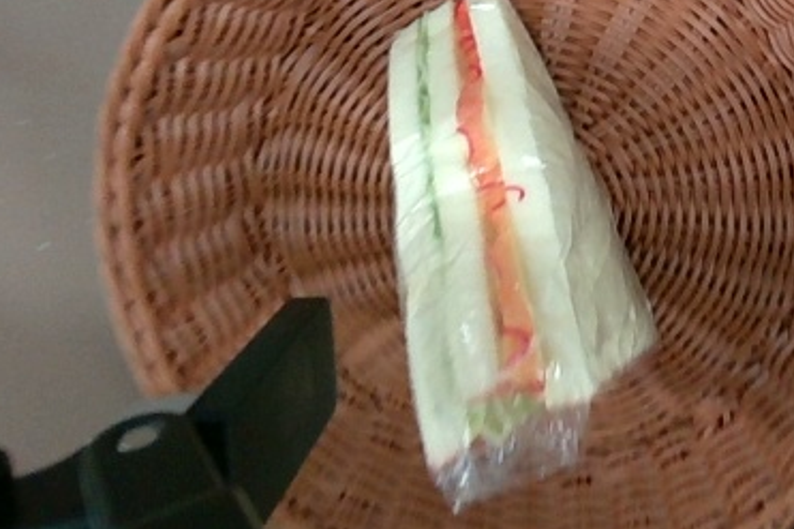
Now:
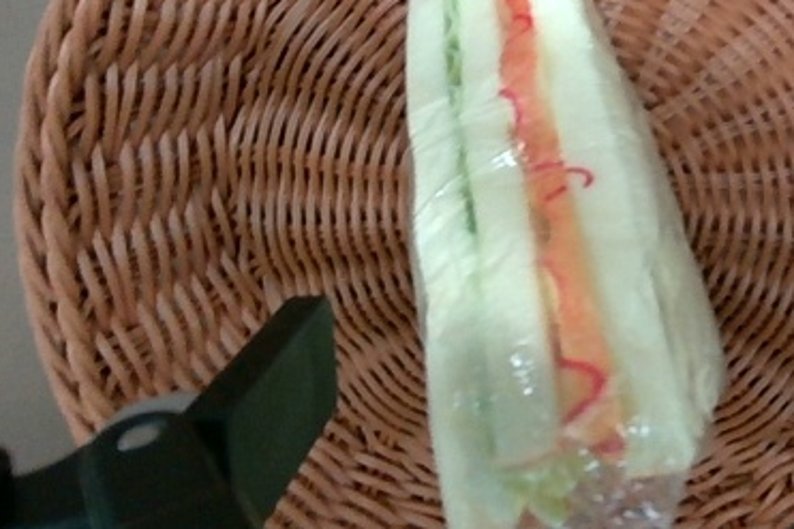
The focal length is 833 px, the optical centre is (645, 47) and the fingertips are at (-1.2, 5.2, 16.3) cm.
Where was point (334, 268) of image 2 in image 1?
[346, 266]
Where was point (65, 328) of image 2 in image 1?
[140, 321]
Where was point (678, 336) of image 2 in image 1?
[592, 306]
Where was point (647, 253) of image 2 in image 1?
[563, 247]
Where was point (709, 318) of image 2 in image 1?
[623, 293]
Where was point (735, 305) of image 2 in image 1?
[666, 281]
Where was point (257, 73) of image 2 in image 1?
[276, 113]
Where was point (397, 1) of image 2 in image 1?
[381, 51]
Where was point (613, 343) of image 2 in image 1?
[534, 314]
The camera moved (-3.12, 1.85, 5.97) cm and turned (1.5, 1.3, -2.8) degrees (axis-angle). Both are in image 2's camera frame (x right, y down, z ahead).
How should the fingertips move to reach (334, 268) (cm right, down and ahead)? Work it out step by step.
Same point in image 1: (346, 266)
Lens distortion: small
With the camera's turn undone = (346, 266) rotated by (-1.5, -1.3, 2.8) degrees = (311, 276)
Disparity in x = 311 − 334 = -23 px
Pixels from centre = 311 − 645 = -334 px
Depth = (focal length × move right − pixels from centre × move ahead) / disparity = (833 × (-3.12) − (-334) × 5.97) / (-23) = (-2598.96 − (-1993.98)) / (-23) = -604.98 / (-23) = 26.3 cm
Right of the camera = (x − centre x) × depth / focal length = (334 − 645) × 26.3 / 833 = -9.8 cm
Down from the camera = (y − centre y) × depth / focal length = (268 − 47) × 26.3 / 833 = 7.0 cm
From the fingertips = (right, down, depth) − fingertips = (-9.8, 7.0, 26.3) − (-1.2, 5.2, 16.3) = (-8.6, 1.8, 10.0) cm
Between the fingers? no
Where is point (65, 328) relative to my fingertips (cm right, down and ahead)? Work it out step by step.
Same point in image 1: (140, 321)
Lens distortion: small
With the camera's turn undone = (140, 321) rotated by (-1.5, -1.3, 2.8) degrees = (96, 323)
Disparity in x = 96 − 65 = 31 px
Pixels from centre = 96 − 645 = -549 px
Depth = (focal length × move right − pixels from centre × move ahead) / disparity = (833 × (-3.12) − (-549) × 5.97) / 31 = (-2598.96 − (-3277.53)) / 31 = 678.57 / 31 = 21.9 cm
Right of the camera ≈ -15.4 cm
Down from the camera ≈ 7.5 cm
From the fingertips = (right, down, depth) − fingertips = (-15.4, 7.5, 21.9) − (-1.2, 5.2, 16.3) = (-14.2, 2.3, 5.6) cm
Between the fingers? no
